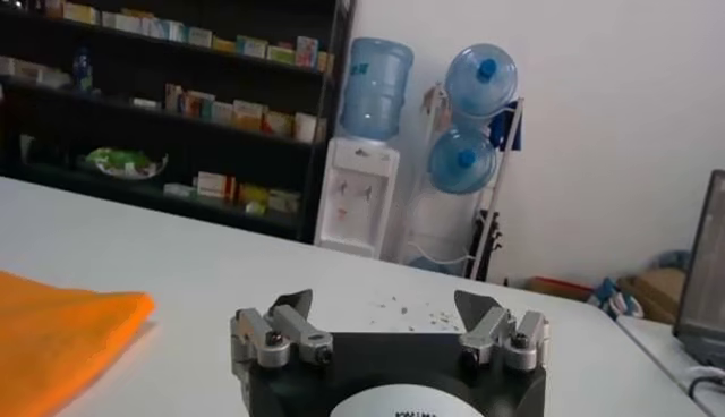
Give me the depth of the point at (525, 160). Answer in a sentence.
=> The depth is 1.83 metres.
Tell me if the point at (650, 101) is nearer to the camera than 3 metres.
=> yes
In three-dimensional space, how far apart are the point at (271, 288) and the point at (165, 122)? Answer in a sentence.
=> It comes to 1.78 metres.
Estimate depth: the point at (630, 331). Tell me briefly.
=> About 0.55 metres from the camera.
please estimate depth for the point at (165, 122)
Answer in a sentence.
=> The camera is 1.91 metres from the point at (165, 122).
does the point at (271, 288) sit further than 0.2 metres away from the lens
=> yes
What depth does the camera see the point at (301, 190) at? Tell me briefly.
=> 1.92 metres, roughly.
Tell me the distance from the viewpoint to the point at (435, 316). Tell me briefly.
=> Maybe 0.50 metres.
